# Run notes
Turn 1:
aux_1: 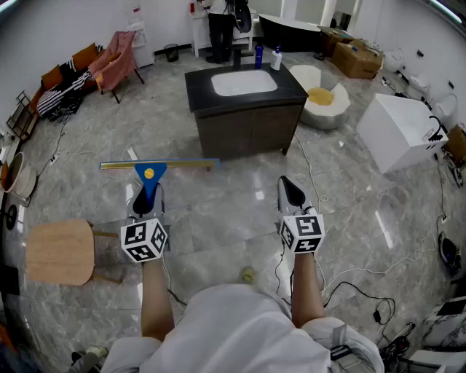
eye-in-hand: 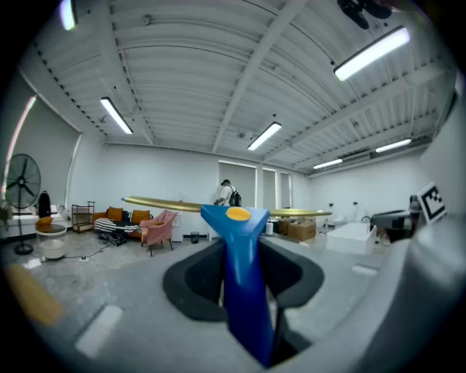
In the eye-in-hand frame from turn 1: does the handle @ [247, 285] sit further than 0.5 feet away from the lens no
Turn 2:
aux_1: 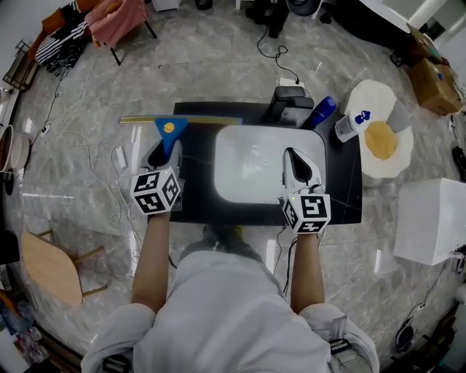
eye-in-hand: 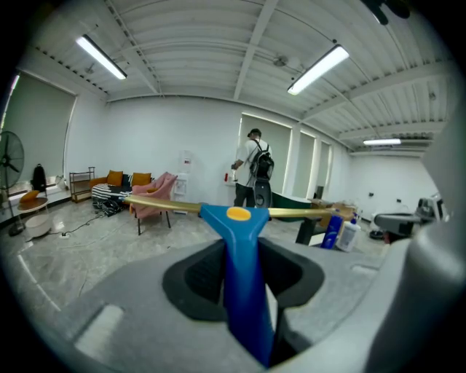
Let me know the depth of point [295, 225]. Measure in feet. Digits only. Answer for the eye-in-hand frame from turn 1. 9.8
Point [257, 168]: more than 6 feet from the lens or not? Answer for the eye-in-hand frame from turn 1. yes
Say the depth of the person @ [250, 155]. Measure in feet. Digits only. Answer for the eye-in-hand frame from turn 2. 5.1
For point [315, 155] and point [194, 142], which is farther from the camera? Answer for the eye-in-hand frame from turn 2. point [315, 155]
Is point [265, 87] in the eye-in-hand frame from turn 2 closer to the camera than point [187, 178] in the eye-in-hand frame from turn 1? yes
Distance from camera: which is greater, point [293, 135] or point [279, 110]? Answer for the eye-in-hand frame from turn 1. point [293, 135]
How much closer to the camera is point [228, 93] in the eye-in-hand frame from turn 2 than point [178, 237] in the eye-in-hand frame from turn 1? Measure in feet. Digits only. 1.4
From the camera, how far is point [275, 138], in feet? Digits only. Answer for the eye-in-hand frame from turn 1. 9.1
